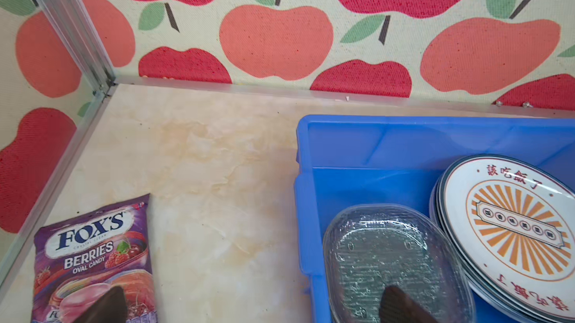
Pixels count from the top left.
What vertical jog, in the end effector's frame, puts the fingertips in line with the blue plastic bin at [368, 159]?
down 88 mm

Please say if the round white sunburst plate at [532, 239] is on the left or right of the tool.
right

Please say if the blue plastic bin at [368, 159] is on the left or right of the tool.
right

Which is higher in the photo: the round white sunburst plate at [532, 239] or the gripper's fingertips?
the round white sunburst plate at [532, 239]

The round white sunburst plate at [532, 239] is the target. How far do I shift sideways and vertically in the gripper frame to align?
right 316 mm and down 131 mm

